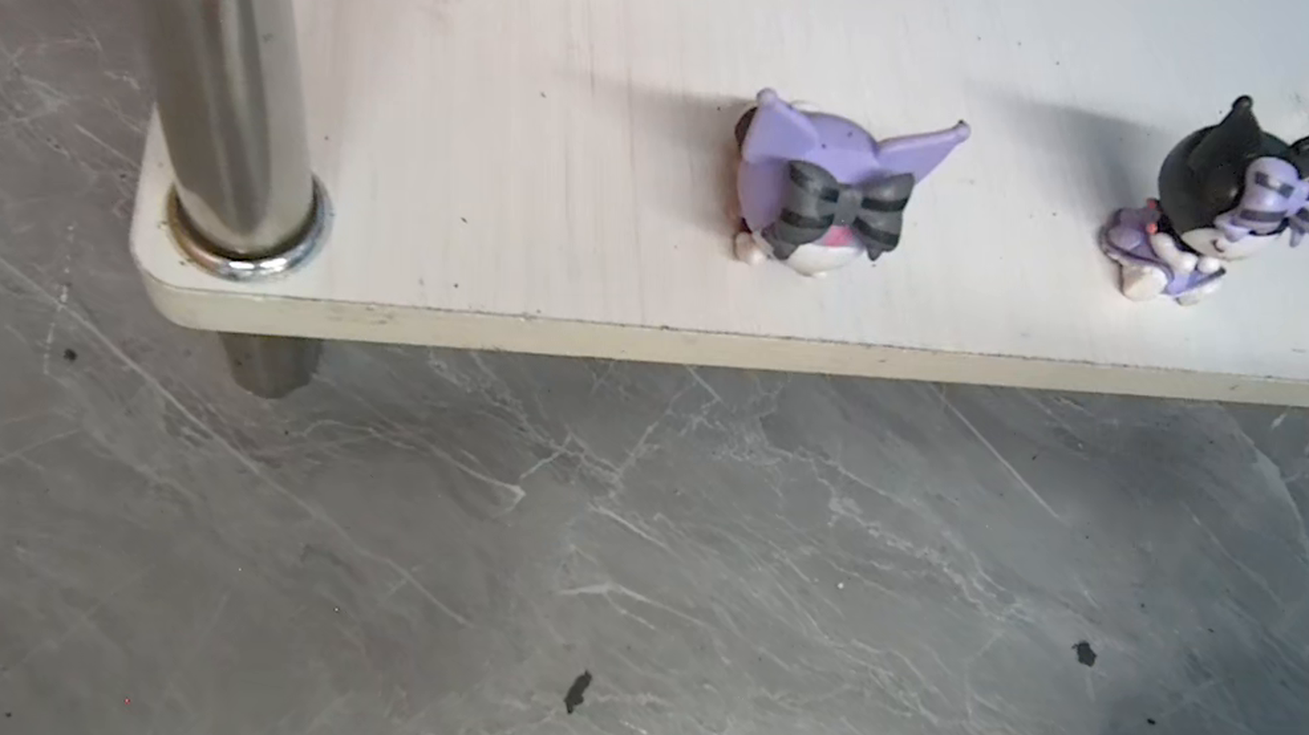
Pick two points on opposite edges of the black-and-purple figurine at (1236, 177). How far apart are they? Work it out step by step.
True size ≈ 3.2 cm
Edges: (1209, 127), (1270, 241)
Apparent size = √((1270 − 1209)² + (241 − 127)²) = 129 px
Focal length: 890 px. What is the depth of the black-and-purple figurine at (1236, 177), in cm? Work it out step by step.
Depth = focal length × true size / apparent size = 890 × 3.2 / 129 = 22.1 cm
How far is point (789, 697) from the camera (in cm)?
25.1
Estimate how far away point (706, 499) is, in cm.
26.8
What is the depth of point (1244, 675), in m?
0.305
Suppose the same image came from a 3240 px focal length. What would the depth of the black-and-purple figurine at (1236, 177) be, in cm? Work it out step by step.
Depth = focal length × true size / apparent size = 3240 × 3.2 / 129 = 80.4 cm
